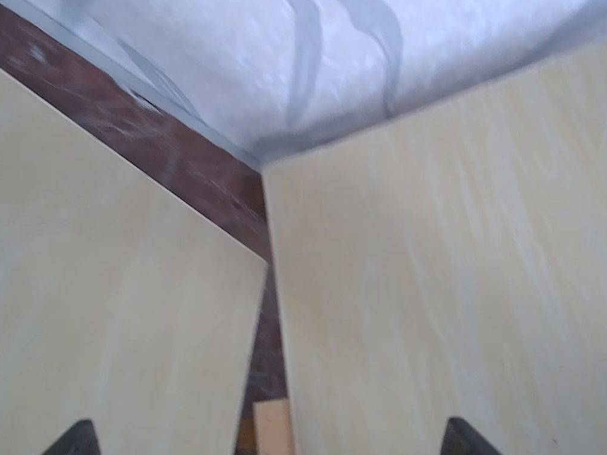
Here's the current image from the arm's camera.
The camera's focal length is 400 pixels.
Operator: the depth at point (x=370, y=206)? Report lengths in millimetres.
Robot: 296 millimetres
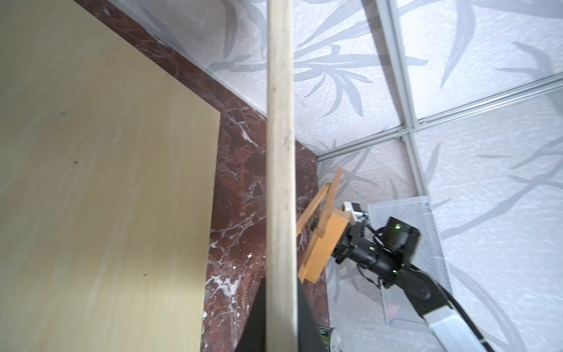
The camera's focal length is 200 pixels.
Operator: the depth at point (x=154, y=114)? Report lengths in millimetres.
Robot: 324 millimetres
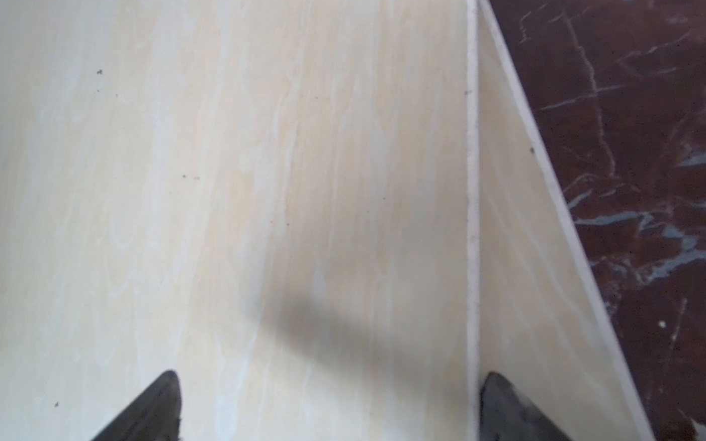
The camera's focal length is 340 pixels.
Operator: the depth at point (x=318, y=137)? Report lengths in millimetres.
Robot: 127 millimetres
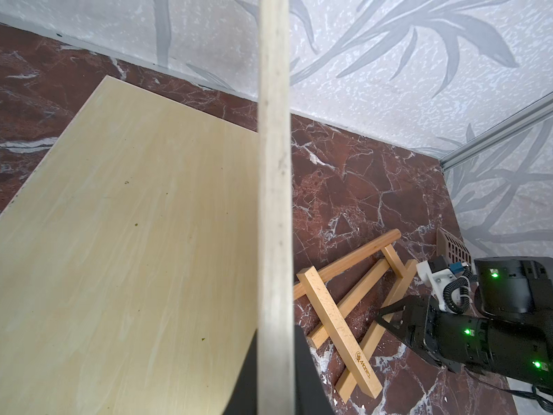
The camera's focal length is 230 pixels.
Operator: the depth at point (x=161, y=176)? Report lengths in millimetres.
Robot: 352 millimetres
